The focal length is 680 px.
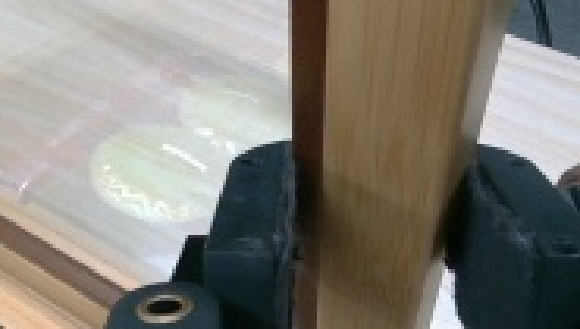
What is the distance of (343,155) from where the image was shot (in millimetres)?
88

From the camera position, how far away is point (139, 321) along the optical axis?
69 mm

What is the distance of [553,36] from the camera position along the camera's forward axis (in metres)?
1.270

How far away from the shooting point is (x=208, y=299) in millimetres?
72

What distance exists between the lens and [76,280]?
202 mm

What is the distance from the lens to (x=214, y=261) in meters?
0.074

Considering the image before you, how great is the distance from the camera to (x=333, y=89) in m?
0.081

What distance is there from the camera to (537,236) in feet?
0.251

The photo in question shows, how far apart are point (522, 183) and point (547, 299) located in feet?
0.066

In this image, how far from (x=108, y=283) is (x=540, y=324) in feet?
0.485

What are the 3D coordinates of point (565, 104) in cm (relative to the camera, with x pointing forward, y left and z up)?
(33.8, -13.9, 3.0)

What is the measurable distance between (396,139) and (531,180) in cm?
2.2

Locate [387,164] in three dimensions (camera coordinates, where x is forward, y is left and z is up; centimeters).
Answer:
(8.6, -1.2, 0.0)

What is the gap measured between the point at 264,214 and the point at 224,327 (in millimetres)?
14

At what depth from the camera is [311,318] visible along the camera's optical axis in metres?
0.125

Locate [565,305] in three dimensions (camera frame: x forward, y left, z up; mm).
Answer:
(75, -31, -16)
